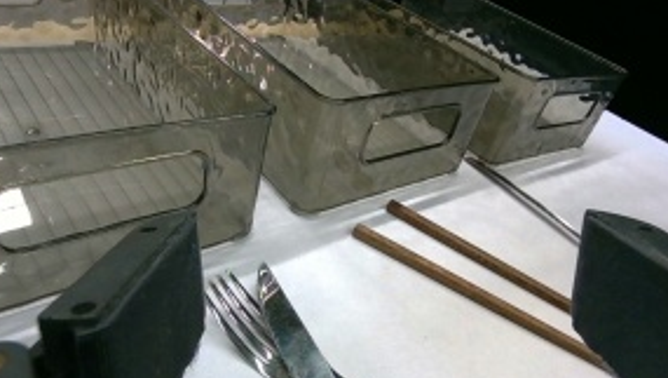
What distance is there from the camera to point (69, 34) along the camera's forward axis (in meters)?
0.407

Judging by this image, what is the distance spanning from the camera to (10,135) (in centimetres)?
30.1

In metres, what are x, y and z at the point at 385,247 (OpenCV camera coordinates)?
(0.030, 0.033, 0.288)

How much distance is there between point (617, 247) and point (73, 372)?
0.083 meters

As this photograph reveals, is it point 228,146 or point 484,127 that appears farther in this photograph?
point 484,127

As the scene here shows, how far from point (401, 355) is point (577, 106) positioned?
0.290 meters

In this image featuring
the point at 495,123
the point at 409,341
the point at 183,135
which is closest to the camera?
the point at 183,135

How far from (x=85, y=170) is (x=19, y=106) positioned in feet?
0.583

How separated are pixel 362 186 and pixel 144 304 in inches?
9.69

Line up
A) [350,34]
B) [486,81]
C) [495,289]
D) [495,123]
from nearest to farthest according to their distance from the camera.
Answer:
[495,289] → [486,81] → [495,123] → [350,34]

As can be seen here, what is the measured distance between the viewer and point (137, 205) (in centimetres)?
27.3

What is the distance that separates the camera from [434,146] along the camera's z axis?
34.1cm

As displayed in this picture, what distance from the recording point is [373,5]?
0.438m

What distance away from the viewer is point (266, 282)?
0.238 m

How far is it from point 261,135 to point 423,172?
15.1 cm

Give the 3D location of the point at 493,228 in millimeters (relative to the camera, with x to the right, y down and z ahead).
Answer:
(106, 27, 334)

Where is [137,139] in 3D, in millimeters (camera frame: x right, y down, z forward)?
(-75, -19, 197)

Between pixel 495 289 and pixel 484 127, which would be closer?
pixel 495 289

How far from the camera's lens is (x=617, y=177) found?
1.446 ft

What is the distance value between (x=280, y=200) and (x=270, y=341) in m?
0.106

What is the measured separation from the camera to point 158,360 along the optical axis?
0.079 meters

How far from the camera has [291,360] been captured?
20.9cm

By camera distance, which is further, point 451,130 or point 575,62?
point 575,62
